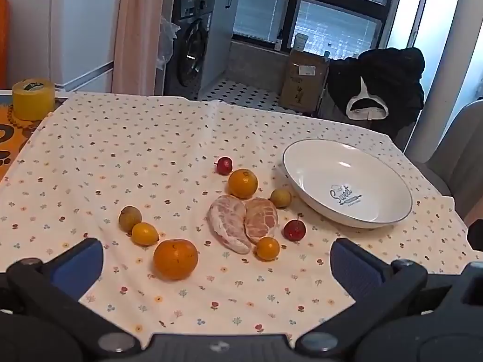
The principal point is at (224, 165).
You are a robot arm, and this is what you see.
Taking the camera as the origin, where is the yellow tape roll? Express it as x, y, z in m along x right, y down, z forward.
[-0.313, -0.107, 0.524]
